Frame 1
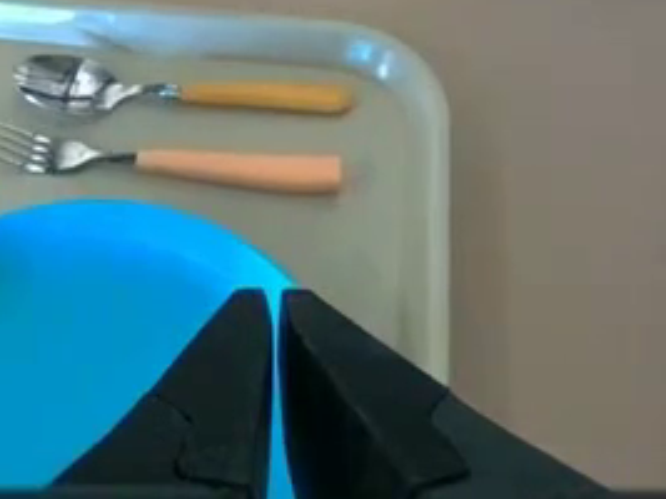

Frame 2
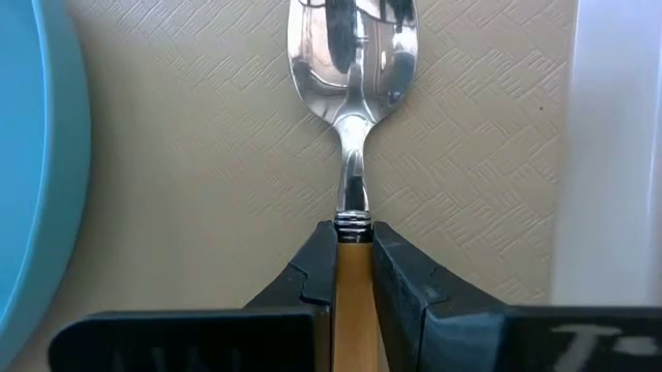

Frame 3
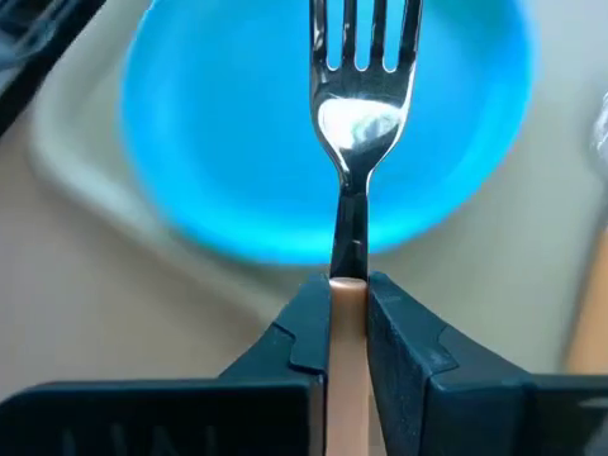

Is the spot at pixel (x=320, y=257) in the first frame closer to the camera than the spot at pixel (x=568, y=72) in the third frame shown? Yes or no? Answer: No
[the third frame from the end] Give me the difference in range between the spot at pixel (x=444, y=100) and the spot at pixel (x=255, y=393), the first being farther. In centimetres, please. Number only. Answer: 39.3
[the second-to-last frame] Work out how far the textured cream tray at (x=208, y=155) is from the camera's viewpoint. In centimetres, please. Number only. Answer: 12.9
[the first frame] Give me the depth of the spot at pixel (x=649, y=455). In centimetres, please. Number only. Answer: 39.1
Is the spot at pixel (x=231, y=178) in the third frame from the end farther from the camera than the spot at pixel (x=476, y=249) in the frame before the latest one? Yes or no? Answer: Yes
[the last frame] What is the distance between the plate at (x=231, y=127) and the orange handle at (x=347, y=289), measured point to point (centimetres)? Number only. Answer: 20.9
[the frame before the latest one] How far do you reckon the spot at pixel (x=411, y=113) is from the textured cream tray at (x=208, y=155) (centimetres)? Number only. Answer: 7.6
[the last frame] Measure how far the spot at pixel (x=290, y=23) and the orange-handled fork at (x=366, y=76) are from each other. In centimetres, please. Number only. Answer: 20.7
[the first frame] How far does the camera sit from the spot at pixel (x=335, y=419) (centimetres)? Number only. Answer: 7.7
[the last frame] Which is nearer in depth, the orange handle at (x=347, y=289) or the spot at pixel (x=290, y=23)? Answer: orange handle at (x=347, y=289)
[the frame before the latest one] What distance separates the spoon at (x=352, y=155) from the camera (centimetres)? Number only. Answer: 10.1
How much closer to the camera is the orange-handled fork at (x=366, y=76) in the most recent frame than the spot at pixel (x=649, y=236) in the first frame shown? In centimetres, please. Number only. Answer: 33.3
